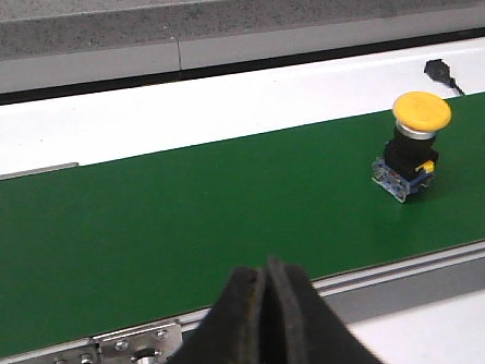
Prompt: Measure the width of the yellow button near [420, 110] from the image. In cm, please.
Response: Best guess: 4cm.

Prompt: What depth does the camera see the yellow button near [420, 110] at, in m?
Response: Maybe 0.36m.

